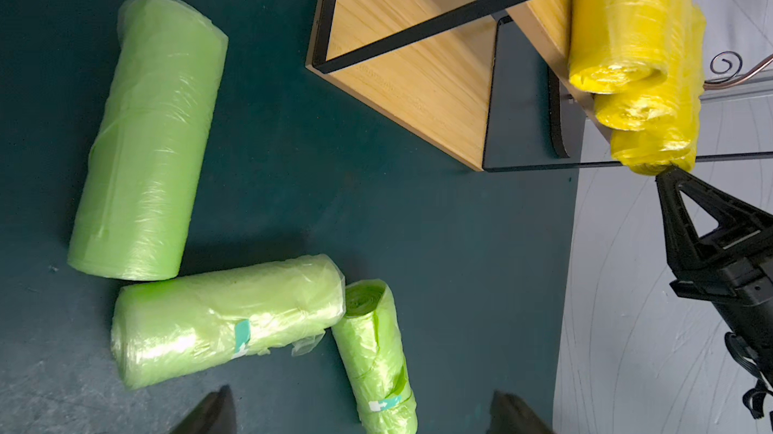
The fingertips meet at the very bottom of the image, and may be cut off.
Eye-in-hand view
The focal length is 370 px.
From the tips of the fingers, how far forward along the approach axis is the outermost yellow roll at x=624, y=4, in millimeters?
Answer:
152 millimeters.
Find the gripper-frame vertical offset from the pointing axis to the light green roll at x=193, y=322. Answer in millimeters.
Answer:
Down 53 millimeters.
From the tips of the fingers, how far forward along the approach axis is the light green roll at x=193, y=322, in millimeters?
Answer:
89 millimeters.
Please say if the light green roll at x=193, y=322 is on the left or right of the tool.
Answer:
Left.
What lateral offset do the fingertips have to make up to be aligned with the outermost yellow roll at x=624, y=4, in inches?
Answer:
Right 5.4 inches.
